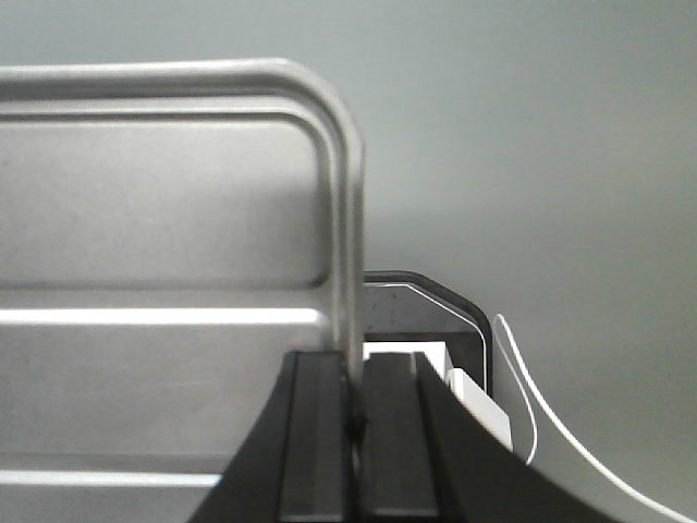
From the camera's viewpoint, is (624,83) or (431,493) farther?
(624,83)

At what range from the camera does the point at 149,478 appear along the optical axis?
147 mm

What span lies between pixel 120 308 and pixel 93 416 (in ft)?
0.104

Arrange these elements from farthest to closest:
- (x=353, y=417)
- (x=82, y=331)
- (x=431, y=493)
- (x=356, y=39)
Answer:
(x=356, y=39)
(x=82, y=331)
(x=353, y=417)
(x=431, y=493)

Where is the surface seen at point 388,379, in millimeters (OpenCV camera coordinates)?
(7, 25, 99)

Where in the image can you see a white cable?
(541, 402)

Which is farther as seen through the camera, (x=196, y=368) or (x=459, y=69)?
(x=459, y=69)

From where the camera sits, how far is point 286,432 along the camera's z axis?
0.249 ft

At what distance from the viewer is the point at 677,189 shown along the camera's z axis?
3.130 ft

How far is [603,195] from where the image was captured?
935 millimetres

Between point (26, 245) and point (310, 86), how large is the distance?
79 millimetres

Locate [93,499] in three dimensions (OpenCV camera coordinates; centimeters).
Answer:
(-7.0, 7.0, 14.8)

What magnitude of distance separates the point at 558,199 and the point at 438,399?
0.937 metres

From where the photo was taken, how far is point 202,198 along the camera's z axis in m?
0.124

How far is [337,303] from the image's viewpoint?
0.132 metres

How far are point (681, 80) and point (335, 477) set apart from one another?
1101 mm

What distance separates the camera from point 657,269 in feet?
3.159

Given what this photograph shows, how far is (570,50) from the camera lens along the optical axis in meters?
0.919

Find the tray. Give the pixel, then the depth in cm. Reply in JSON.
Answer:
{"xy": [163, 206], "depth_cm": 12.6}
